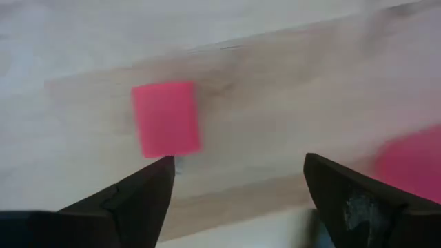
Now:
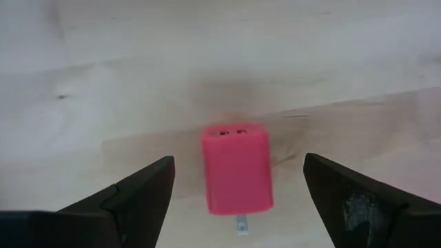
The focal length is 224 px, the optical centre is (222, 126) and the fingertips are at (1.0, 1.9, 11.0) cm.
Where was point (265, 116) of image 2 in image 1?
[199, 48]
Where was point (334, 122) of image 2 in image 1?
[265, 51]
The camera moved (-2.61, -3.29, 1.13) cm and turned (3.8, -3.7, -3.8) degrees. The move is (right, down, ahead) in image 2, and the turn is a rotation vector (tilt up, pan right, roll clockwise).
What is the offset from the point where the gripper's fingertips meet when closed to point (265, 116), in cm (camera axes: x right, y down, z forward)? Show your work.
In image 1: (199, 48)
Lens distortion: small
With the camera's turn undone = (199, 48) rotated by (-3.8, 3.7, 3.8) degrees = (218, 64)
Parallax in y = 64 - 116 = -52 px
Pixels from centre = 64 - 126 = -62 px
Depth = (focal length * move down - pixels from centre * move ahead) / parallax = (224 * (-3.29) - (-62) * 1.13) / (-52) = (-736.96 - (-70.06)) / (-52) = -666.9 / (-52) = 12.8 cm
Right of the camera = (x - centre x) * depth / focal length = (265 - 222) * 12.8 / 224 = 2.5 cm
Down from the camera = (y - centre y) * depth / focal length = (116 - 126) * 12.8 / 224 = -0.6 cm
From the fingertips = (right, down, depth) - fingertips = (2.5, -0.6, 12.8) - (1.0, 1.9, 11.0) = (1.5, -2.5, 1.8) cm
Between the fingers? no
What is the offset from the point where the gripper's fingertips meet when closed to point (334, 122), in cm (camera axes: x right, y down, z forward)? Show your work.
In image 1: (265, 51)
Lens distortion: small
With the camera's turn undone = (265, 51) rotated by (-3.8, 3.7, 3.8) degrees = (284, 70)
Parallax in y = 70 - 122 = -52 px
Pixels from centre = 70 - 126 = -56 px
Depth = (focal length * move down - pixels from centre * move ahead) / parallax = (224 * (-3.29) - (-56) * 1.13) / (-52) = (-736.96 - (-63.28)) / (-52) = -673.68 / (-52) = 13.0 cm
Right of the camera = (x - centre x) * depth / focal length = (334 - 222) * 13.0 / 224 = 6.5 cm
Down from the camera = (y - centre y) * depth / focal length = (122 - 126) * 13.0 / 224 = -0.2 cm
From the fingertips = (right, down, depth) - fingertips = (6.5, -0.2, 13.0) - (1.0, 1.9, 11.0) = (5.5, -2.1, 2.0) cm
Between the fingers? no
